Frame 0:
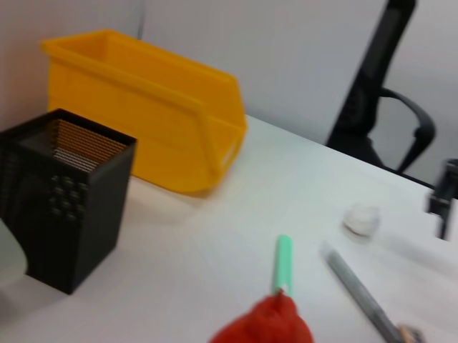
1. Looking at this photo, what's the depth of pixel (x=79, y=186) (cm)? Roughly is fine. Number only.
29
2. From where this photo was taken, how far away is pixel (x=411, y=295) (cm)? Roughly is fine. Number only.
46
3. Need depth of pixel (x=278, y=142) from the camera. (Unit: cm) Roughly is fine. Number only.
73
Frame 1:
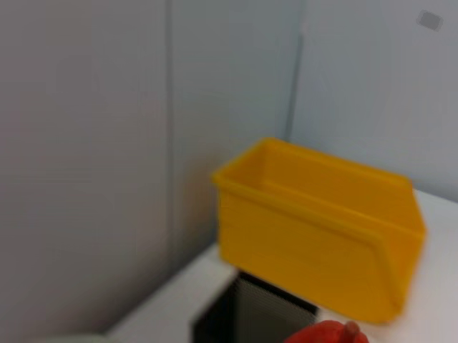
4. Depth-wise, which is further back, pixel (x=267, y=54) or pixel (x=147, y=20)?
pixel (x=267, y=54)
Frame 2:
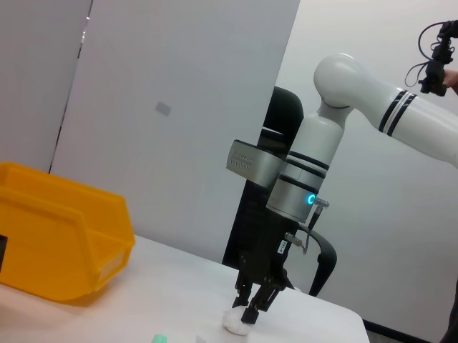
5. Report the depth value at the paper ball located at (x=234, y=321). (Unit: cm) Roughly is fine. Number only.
59
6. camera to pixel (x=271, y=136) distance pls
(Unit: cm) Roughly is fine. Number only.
198
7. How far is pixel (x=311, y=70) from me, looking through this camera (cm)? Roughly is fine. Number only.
249
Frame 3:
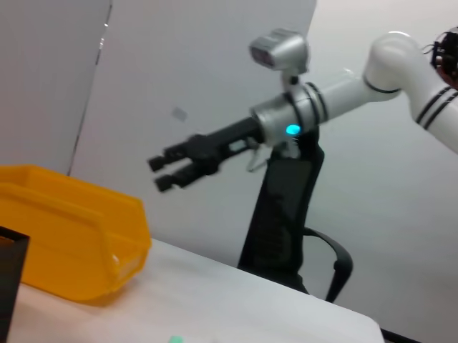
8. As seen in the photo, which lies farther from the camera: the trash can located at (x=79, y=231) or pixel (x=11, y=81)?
pixel (x=11, y=81)
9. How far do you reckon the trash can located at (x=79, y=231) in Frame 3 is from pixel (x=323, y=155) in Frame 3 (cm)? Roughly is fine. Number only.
159
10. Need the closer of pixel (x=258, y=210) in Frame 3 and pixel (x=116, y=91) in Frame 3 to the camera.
pixel (x=116, y=91) in Frame 3
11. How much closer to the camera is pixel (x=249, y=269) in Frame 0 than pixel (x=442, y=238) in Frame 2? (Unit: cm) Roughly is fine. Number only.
218
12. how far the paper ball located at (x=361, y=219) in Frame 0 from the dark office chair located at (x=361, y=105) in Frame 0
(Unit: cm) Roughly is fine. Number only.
135
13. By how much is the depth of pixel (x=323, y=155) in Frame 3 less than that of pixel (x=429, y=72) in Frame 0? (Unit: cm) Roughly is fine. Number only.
40
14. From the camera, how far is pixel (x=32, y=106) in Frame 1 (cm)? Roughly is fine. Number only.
32
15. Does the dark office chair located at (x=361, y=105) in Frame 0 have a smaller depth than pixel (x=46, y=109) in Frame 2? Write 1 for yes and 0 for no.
0
